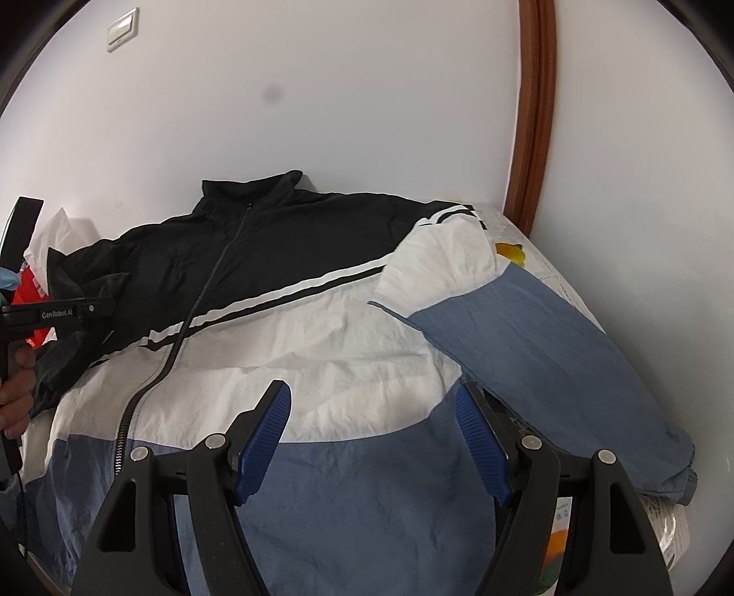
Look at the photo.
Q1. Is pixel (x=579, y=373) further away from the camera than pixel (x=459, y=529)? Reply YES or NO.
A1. YES

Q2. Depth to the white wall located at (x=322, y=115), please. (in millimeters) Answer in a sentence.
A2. The depth of the white wall located at (x=322, y=115) is 435 mm.

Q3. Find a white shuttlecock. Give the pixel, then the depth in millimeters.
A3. I can't find the white shuttlecock in this picture.

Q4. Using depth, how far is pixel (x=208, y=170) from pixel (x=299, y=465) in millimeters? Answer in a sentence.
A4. Pixel (x=299, y=465) lies at a distance from pixel (x=208, y=170) of about 572 mm.

